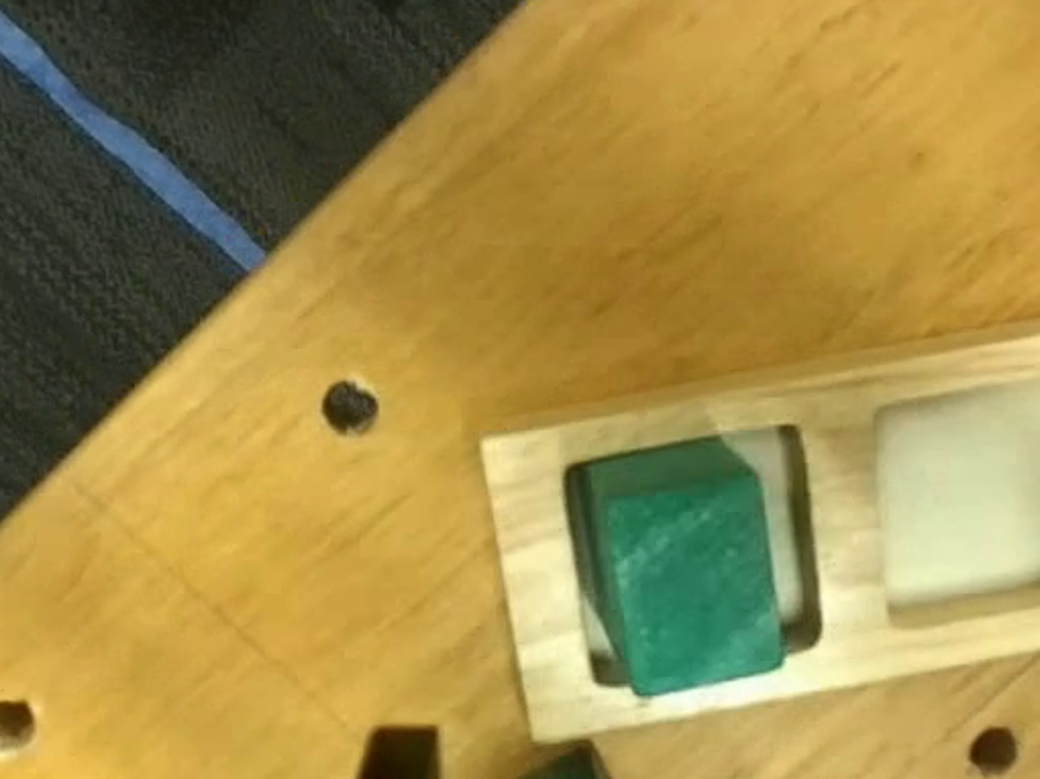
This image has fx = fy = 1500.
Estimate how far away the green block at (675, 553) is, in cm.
23.2
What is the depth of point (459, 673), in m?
0.258
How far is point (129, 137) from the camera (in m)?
1.056
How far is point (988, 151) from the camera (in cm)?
24.0
